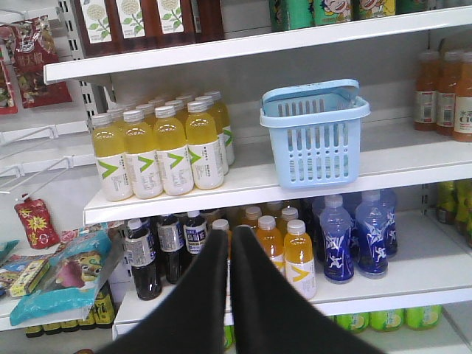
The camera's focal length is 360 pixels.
Input: Does the light blue basket fit in 3 inches of space side to side? Return a boolean.
Output: false
